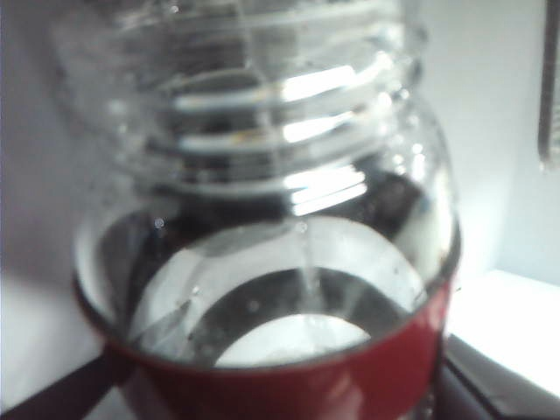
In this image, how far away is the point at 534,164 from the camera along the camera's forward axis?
0.223 metres

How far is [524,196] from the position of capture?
235 millimetres

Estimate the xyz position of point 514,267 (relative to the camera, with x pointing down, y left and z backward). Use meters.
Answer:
(0.035, -0.142, -0.250)

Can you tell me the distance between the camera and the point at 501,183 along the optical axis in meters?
0.239

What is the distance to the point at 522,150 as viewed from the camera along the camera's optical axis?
0.224 m

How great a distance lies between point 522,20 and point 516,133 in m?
0.058

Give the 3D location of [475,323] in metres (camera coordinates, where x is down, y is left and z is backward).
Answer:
(0.061, -0.102, -0.217)

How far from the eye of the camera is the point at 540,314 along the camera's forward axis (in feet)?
0.704

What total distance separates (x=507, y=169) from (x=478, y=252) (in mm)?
55

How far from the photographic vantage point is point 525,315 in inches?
8.50

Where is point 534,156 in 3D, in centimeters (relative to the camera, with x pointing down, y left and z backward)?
(-3.0, -13.7, -22.1)

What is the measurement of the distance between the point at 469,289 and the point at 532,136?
9.1 centimetres

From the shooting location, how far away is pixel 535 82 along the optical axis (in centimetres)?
20.6

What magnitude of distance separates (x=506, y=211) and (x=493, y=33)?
0.103 meters

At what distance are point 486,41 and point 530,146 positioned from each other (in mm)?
62

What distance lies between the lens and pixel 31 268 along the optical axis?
0.466ft

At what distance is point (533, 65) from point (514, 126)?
0.033m

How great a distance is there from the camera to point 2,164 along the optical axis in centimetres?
13.1
